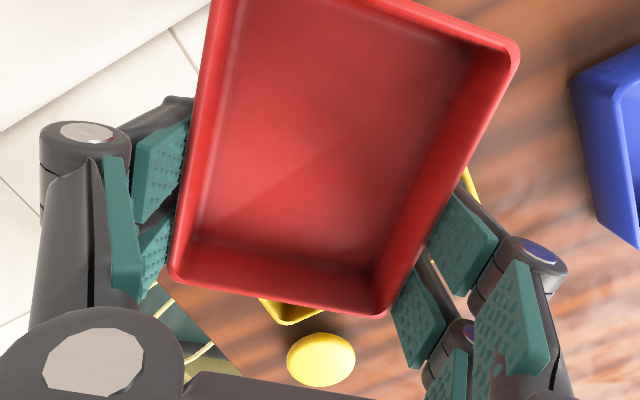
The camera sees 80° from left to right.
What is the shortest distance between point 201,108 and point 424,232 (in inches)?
2.98

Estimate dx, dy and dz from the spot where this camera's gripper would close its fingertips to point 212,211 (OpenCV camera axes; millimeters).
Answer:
(-33, -1, 8)

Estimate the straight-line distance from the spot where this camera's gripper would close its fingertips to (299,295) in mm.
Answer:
28

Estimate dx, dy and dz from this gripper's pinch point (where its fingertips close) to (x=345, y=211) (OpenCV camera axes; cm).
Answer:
(1.5, -0.1, 1.2)

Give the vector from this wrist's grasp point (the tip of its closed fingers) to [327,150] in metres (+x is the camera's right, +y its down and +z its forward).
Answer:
(0.008, -0.023, 0.000)

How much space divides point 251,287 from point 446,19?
3.84 inches

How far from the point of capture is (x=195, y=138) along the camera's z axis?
100 mm

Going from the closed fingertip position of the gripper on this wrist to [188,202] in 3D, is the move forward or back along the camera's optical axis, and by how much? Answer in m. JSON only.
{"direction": "back", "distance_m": 0.018}

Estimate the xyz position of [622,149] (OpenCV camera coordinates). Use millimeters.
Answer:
(110, -18, 138)

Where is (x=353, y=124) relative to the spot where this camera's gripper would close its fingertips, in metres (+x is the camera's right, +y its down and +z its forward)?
(0.017, -0.031, -0.003)

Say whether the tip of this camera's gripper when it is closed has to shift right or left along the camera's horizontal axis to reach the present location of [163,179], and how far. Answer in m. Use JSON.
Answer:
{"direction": "left", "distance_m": 0.034}

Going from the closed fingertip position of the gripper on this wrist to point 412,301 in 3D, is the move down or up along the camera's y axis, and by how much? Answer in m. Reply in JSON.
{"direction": "down", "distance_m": 0.027}

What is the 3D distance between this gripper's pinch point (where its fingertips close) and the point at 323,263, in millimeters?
30

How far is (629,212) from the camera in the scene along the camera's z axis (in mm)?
151

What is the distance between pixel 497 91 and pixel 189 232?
107mm

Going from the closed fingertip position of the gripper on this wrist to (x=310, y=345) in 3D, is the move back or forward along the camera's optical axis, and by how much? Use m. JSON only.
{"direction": "forward", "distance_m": 0.060}

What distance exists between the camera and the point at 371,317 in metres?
0.135

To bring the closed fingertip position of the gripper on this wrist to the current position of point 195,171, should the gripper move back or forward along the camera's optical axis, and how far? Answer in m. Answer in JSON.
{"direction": "back", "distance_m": 0.020}

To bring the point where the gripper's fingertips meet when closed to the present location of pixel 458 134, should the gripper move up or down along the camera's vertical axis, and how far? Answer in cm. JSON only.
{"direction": "up", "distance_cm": 2.5}

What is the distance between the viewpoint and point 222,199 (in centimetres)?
13.5
